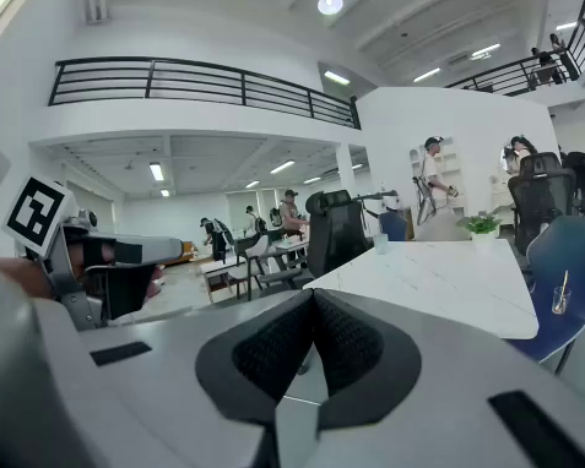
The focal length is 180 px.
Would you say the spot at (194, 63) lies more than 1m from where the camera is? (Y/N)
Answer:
Y
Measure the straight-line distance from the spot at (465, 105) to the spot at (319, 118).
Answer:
2.99m
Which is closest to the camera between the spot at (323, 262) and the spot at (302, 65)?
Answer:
The spot at (323, 262)
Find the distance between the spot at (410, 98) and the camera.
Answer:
2.69m
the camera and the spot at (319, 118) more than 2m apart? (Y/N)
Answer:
Y
